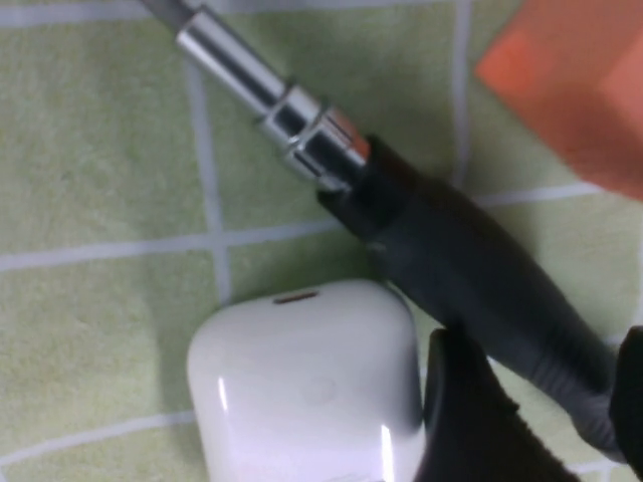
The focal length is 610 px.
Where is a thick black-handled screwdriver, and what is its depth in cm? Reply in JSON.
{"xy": [440, 250], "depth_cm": 10.6}
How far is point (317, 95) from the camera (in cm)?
10.5
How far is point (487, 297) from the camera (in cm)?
11.0
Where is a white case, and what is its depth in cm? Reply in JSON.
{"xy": [304, 379], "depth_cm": 10.7}
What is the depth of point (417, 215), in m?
0.104
